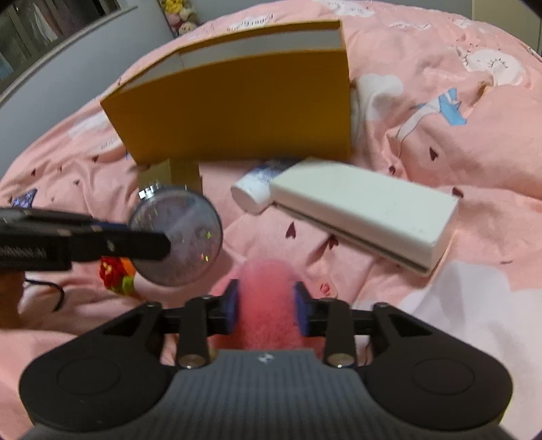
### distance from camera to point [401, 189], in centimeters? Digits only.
16.7

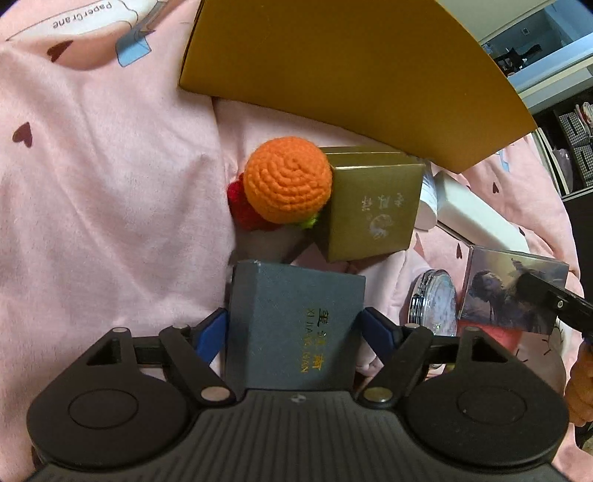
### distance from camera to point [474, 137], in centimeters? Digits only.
20.3

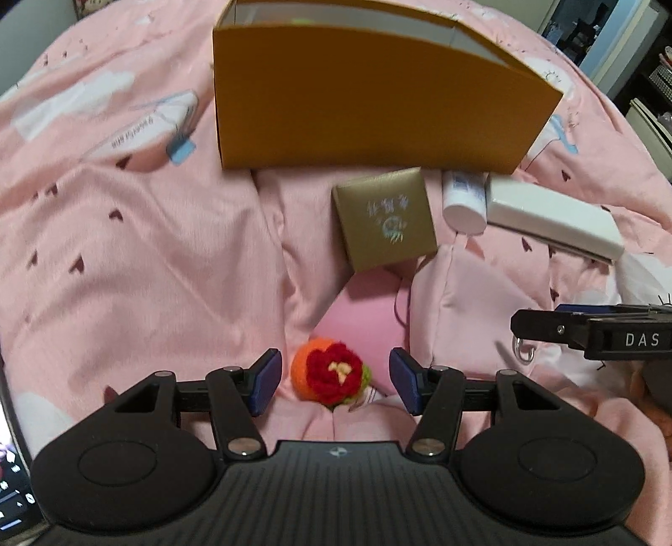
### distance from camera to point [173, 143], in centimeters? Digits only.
22.9

